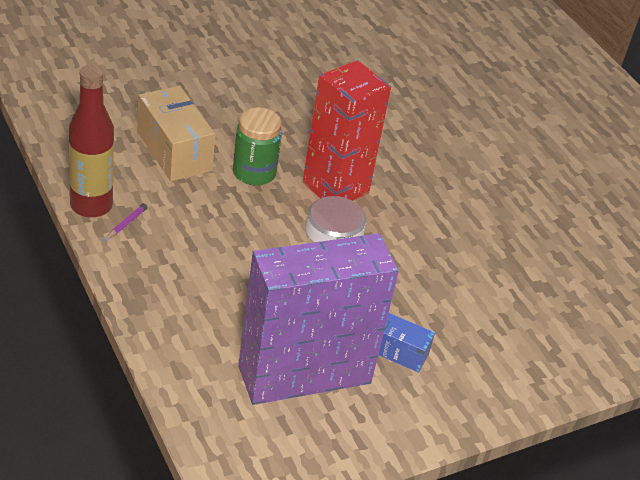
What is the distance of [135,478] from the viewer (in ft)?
7.02

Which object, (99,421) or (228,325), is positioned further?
(99,421)

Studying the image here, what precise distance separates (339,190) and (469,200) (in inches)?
8.40

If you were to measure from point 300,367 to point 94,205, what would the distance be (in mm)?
414

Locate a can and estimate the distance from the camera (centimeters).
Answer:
[334, 219], 172.9 centimeters

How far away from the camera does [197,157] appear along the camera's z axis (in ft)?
5.87

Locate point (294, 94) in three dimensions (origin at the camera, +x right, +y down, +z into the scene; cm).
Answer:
(-4.2, -23.7, 198.7)

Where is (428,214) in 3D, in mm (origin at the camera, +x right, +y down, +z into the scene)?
(161, -38, 1816)

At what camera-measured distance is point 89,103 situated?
1.60 m

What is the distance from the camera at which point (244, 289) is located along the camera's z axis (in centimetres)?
165.6

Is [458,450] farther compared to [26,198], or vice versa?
[26,198]

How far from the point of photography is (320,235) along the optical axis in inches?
67.61

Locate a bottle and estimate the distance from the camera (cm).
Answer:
(91,148), 163.2 cm

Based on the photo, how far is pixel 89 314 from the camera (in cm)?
240.2

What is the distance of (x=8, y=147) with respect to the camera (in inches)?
107.40

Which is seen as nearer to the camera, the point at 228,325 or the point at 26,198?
the point at 228,325

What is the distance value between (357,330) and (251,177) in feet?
1.32

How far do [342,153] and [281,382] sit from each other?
0.38 m

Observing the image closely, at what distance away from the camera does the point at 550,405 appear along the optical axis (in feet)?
5.17
